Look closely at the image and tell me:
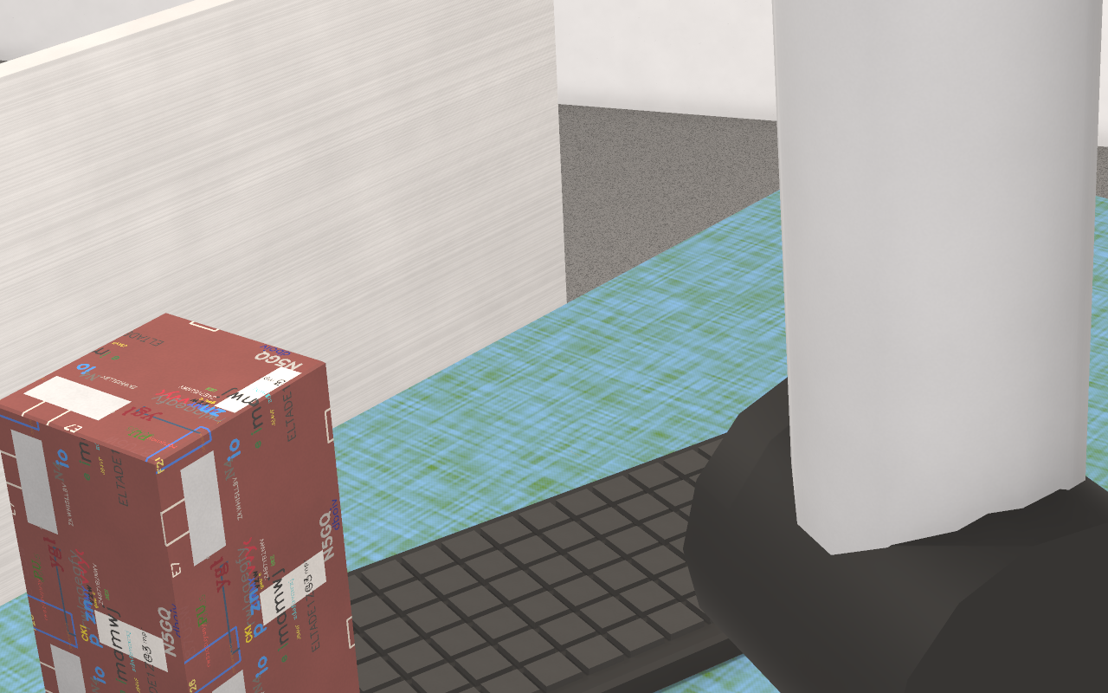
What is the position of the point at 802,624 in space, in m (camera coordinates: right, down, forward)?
(0.068, 0.075, 0.559)

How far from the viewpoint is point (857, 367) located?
520 mm

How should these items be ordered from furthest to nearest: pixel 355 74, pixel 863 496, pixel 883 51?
1. pixel 355 74
2. pixel 863 496
3. pixel 883 51

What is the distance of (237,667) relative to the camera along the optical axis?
626 millimetres

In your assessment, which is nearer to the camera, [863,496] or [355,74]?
[863,496]

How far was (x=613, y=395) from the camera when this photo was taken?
3.298ft

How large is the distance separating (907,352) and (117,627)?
258 millimetres

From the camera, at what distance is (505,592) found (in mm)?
823

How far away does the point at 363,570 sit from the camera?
848 mm

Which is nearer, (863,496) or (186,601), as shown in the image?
(863,496)

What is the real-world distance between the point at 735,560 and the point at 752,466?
28mm

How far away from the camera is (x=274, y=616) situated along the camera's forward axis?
25.00 inches

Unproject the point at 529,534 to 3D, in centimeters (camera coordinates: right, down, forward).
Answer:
(-1.0, 7.9, 86.3)

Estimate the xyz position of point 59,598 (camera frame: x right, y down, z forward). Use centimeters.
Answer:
(-15.2, 7.7, 63.1)

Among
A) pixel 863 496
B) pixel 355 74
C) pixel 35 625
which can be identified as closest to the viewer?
pixel 863 496

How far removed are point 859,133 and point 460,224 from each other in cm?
96.0

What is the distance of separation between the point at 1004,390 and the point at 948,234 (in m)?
0.048

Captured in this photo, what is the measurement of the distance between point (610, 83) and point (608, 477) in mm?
2232

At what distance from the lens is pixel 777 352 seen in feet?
3.407

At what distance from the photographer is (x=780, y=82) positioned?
0.508 meters

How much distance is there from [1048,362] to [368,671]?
34.6cm

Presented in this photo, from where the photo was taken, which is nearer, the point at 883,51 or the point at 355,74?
the point at 883,51

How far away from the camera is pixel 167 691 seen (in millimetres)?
616
